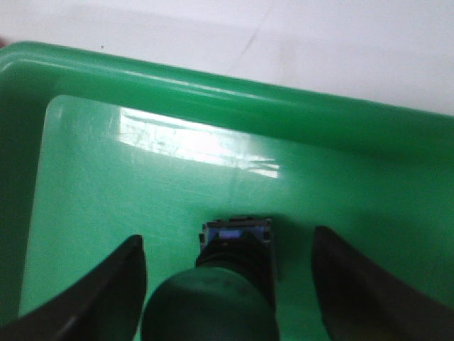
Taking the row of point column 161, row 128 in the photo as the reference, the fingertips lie below it.
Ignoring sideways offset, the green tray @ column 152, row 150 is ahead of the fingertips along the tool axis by 2.8 in.
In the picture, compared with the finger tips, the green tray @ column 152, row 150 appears higher.
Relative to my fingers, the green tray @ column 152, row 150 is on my left.
